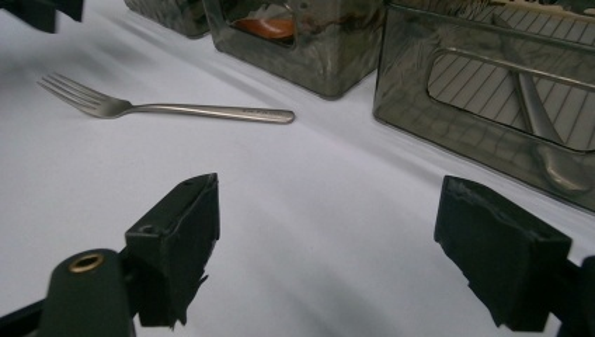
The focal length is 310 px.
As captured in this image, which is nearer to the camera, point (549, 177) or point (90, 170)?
point (549, 177)

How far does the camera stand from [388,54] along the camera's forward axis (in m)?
0.176

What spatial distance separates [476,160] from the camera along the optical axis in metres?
0.176

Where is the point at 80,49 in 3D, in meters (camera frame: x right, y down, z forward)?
(-0.229, -0.126, 0.321)

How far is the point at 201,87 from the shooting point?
25.4 centimetres

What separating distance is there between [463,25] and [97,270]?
0.546ft

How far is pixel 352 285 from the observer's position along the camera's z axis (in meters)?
0.135

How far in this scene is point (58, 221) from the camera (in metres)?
0.173

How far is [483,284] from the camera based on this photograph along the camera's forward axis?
7.6 centimetres

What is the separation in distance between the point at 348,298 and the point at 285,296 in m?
0.028

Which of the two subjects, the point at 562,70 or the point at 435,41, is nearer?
the point at 562,70

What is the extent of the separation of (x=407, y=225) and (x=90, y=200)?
0.182 m

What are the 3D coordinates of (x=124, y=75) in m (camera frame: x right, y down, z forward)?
(-0.159, -0.086, 0.279)

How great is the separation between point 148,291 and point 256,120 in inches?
6.51

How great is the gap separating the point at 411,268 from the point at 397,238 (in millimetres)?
16

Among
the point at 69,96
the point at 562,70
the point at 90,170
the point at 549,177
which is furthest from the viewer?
the point at 69,96

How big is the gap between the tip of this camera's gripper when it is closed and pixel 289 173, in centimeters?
7.2

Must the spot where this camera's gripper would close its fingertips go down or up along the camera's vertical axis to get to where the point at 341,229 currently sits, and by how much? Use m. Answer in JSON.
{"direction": "down", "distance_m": 0.024}

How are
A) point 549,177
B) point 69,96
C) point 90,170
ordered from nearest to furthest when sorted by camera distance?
point 549,177 < point 90,170 < point 69,96

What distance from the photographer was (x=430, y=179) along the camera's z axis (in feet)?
0.561

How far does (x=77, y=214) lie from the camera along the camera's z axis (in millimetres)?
175

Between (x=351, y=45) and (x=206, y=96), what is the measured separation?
4.66 inches

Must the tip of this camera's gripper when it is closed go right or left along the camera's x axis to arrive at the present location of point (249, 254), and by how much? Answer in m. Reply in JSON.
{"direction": "left", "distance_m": 0.032}

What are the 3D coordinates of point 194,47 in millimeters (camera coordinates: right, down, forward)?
(-104, -122, 307)

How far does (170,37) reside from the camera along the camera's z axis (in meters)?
0.326

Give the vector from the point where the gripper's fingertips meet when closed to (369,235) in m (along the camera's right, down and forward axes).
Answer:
(0.027, 0.027, 0.039)
